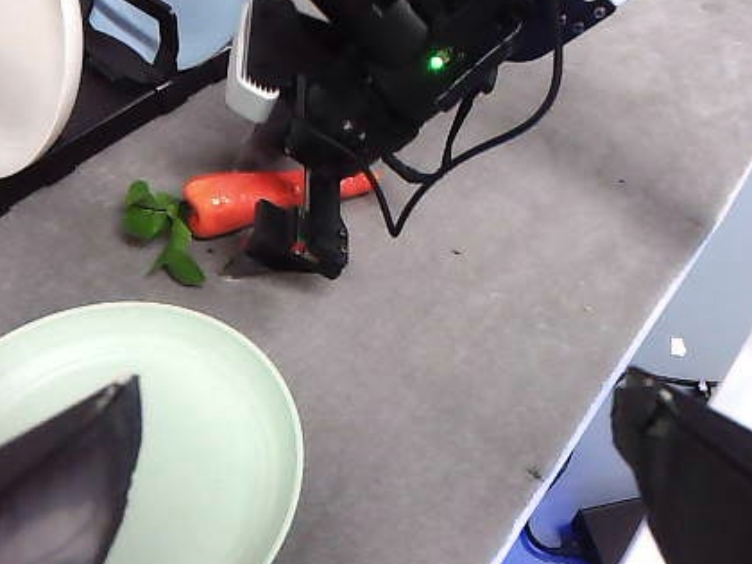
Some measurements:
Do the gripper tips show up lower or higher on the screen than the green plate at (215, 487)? higher
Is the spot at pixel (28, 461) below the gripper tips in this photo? yes
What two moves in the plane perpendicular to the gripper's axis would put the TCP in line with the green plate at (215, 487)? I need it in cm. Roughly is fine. left by 9 centimeters; down by 20 centimeters
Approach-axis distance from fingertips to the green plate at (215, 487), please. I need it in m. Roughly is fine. 0.24 meters
